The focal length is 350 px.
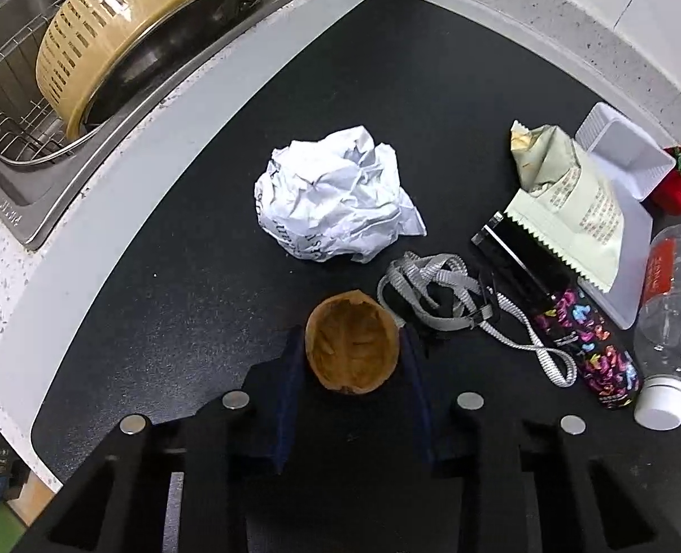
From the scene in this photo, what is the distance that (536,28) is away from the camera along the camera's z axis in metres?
0.277

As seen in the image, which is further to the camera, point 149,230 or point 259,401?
point 149,230

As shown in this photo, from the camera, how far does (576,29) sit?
0.816ft

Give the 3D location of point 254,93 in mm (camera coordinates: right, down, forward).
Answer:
(-52, -108, 181)

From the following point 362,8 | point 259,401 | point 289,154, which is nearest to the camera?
point 259,401

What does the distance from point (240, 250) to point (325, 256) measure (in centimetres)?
4.2

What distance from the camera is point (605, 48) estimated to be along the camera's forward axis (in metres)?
0.246

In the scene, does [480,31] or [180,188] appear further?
[480,31]

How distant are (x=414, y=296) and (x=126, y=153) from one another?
169mm

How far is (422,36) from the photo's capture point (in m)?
0.228

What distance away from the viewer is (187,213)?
0.491 feet

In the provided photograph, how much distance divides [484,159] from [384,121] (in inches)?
2.51

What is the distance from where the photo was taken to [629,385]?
0.123 meters

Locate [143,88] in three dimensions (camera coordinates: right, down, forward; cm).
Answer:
(-12.9, -11.8, 17.3)

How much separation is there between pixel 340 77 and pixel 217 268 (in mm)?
144

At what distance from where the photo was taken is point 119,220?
0.144 meters

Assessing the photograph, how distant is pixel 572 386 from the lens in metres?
0.142
